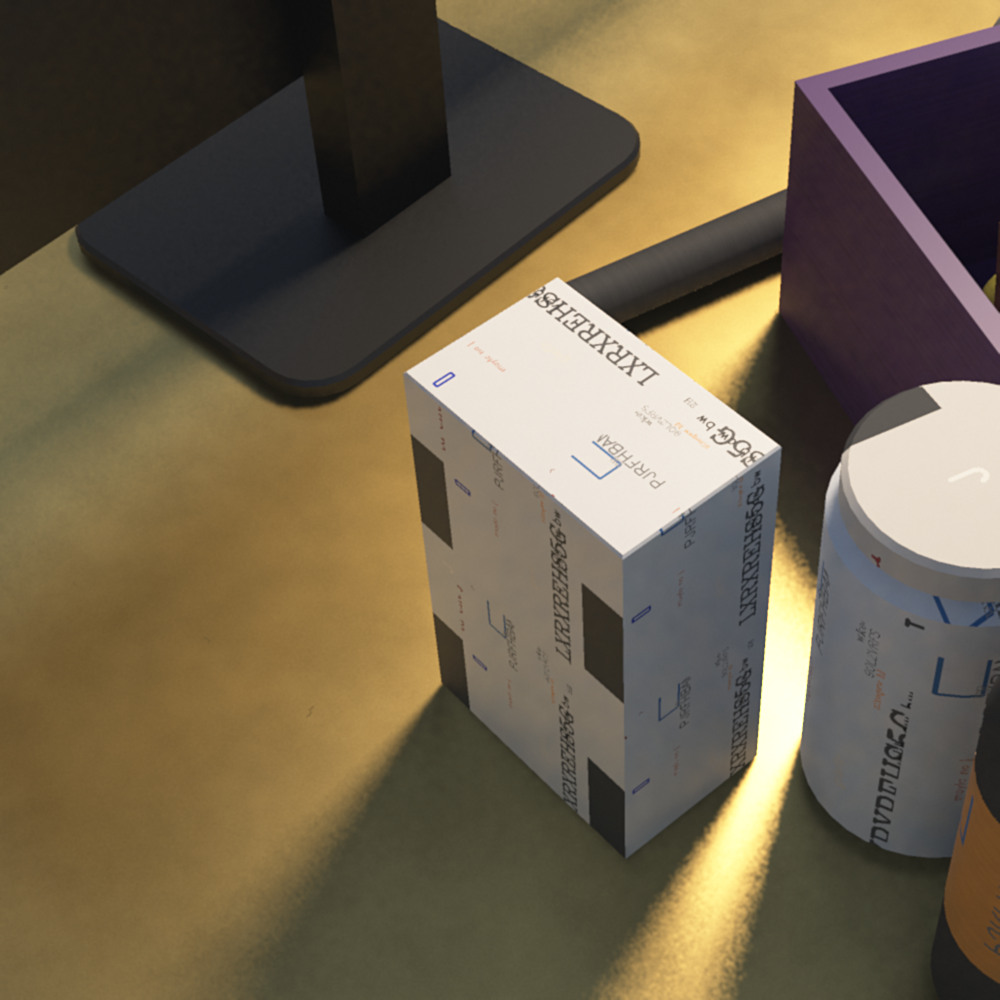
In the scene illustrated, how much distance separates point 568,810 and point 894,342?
8.30 inches

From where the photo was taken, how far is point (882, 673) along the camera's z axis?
618 millimetres

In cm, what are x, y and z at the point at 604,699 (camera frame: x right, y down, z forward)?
(3.2, 6.2, 63.4)

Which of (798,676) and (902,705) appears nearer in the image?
(902,705)

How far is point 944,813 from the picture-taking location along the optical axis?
26.00 inches

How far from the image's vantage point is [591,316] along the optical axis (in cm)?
63.5

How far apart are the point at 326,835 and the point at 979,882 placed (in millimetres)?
230

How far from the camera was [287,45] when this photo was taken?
83.2cm

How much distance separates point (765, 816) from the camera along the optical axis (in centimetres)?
70.2

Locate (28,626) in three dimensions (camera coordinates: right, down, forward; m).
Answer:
(-0.178, 0.048, 0.773)

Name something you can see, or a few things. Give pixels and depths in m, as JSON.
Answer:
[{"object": "monitor", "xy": [257, 188], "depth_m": 0.917}]

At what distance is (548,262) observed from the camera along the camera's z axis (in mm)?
890

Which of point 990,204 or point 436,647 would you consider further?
point 990,204

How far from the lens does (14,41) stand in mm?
724

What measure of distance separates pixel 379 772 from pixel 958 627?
0.748 ft

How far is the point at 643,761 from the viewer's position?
0.657m

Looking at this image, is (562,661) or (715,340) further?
(715,340)

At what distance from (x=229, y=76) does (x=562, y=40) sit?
0.232 meters
